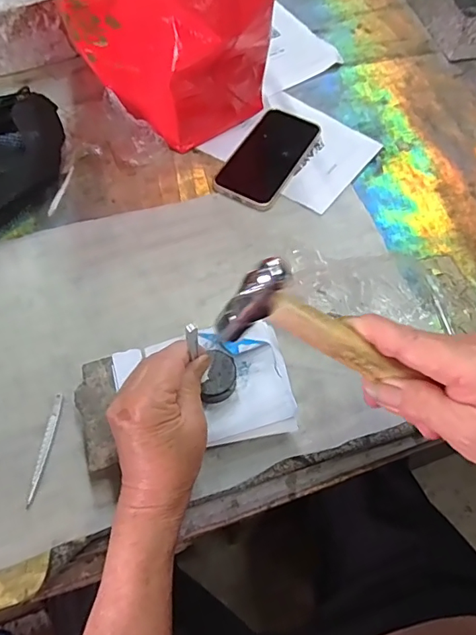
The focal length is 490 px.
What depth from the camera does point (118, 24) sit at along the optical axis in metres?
0.488

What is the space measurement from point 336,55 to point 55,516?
0.626 m

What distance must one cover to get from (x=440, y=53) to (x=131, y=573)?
28.18 inches

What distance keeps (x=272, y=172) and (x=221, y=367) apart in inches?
10.43

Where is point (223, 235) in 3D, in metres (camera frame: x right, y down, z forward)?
(-0.015, -0.087, 0.523)

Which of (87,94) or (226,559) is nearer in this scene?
(87,94)

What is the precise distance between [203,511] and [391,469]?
0.202 m

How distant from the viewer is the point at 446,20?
649mm

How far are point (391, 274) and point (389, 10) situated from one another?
45.3cm

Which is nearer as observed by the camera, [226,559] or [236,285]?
[236,285]

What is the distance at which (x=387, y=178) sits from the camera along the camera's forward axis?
0.565 metres

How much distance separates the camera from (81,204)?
54.0 cm

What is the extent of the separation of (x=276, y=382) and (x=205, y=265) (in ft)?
0.530

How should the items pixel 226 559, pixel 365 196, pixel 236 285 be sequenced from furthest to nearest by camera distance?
pixel 226 559
pixel 365 196
pixel 236 285

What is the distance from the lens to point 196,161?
0.563 meters

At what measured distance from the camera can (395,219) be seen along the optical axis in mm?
538

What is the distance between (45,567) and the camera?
368 millimetres

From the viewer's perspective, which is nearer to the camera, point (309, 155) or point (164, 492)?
point (164, 492)

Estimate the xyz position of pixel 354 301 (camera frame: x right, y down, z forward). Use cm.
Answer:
(11.5, -1.6, 48.6)

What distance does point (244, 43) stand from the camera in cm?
53.2

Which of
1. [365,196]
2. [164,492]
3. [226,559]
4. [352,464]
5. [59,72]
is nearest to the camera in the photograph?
[164,492]

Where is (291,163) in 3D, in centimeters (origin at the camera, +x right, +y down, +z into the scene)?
(6.2, -17.7, 56.4)

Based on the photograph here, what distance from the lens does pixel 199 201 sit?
54.1cm
